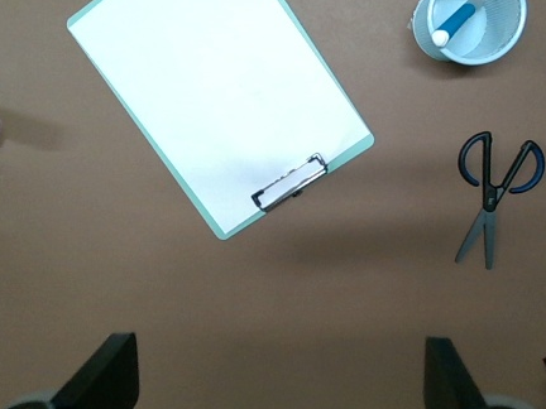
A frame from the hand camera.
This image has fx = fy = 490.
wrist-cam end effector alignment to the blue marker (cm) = 13.5 to the right and 16.0 up
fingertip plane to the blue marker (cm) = 32.6
